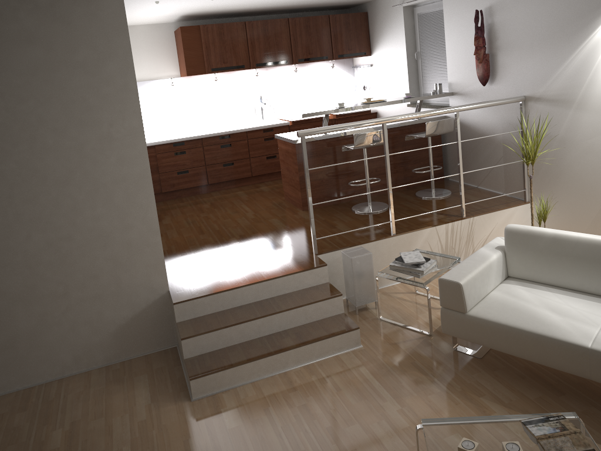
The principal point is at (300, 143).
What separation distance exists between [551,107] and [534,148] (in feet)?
2.25

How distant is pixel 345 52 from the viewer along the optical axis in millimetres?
7439

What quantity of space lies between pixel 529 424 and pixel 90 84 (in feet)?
10.7

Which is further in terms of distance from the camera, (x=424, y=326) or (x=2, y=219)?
(x=424, y=326)

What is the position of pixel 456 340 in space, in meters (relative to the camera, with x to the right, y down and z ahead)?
(1.07, 1.36, 3.54)

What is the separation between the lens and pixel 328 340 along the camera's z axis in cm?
357

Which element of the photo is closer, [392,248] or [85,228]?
[85,228]

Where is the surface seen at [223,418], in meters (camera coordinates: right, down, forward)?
(-0.46, 1.64, 3.07)

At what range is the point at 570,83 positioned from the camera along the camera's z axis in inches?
173

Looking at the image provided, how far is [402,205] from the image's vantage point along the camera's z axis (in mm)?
5398

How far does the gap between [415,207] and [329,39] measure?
3.06 meters

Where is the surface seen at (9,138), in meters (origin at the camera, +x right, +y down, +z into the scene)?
(-1.94, -0.03, 3.42)

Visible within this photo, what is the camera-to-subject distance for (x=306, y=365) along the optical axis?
3.52 meters

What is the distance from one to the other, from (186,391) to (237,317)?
22.3 inches

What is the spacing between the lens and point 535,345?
2.93 m

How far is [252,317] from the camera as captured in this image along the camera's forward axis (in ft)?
12.0

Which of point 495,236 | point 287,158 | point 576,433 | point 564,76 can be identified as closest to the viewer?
point 576,433

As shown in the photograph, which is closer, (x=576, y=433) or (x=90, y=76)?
(x=576, y=433)

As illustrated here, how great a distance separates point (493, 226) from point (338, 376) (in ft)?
7.76

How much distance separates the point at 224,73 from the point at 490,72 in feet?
12.4

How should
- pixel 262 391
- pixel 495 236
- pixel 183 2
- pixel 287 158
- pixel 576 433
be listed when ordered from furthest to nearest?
pixel 287 158 > pixel 183 2 > pixel 495 236 > pixel 262 391 > pixel 576 433

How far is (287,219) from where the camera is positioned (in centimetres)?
535

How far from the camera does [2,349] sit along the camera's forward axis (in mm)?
3540
